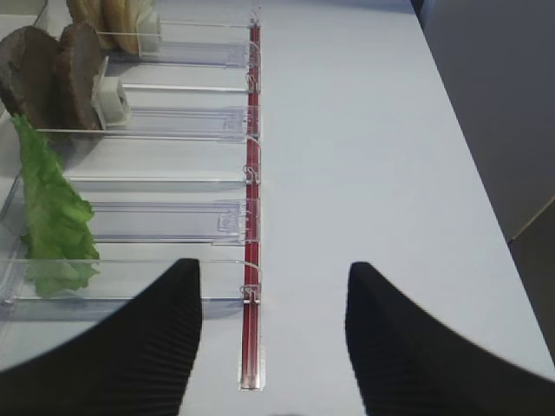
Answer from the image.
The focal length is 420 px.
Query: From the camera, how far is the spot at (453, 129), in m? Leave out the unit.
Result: 0.391
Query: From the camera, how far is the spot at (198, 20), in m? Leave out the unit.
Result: 0.491
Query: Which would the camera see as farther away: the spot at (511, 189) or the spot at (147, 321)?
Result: spot at (511, 189)
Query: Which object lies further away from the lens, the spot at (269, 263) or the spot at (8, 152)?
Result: spot at (8, 152)
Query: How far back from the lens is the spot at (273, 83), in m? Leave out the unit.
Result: 0.417
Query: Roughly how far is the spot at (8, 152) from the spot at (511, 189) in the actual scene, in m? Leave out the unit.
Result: 0.810
